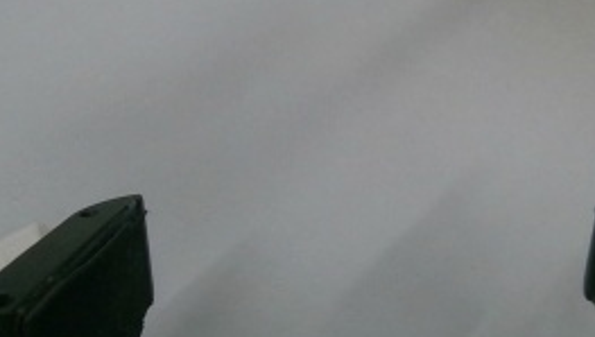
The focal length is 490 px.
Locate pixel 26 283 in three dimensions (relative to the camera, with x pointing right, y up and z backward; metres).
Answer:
(-0.034, -0.015, -0.062)

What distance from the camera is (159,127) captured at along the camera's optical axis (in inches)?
5.65

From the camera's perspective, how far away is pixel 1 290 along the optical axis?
61mm

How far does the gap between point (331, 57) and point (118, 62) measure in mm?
66

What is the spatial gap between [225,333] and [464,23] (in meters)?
0.125

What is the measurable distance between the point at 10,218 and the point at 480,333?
123 mm

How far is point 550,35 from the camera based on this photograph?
0.536 ft

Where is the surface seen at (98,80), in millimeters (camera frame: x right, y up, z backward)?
(-60, 27, -152)

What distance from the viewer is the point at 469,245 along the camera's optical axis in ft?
0.415

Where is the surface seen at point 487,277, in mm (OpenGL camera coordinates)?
(49, -28, -122)

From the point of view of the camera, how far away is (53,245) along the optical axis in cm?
7.2

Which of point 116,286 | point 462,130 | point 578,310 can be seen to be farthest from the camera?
point 462,130

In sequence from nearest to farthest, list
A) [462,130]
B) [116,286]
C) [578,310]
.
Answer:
[116,286], [578,310], [462,130]

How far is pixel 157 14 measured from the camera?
16.5 cm

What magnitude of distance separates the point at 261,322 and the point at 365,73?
3.23 inches

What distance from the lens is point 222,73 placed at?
6.05 inches

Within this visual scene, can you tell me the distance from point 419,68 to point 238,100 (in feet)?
0.190

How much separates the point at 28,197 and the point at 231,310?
6.3 centimetres

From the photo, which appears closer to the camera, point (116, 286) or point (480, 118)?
point (116, 286)

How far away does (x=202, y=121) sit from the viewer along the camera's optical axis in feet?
0.475

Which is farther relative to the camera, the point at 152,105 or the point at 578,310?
the point at 152,105

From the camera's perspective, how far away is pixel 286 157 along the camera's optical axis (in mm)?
139

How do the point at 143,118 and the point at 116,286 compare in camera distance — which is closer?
the point at 116,286
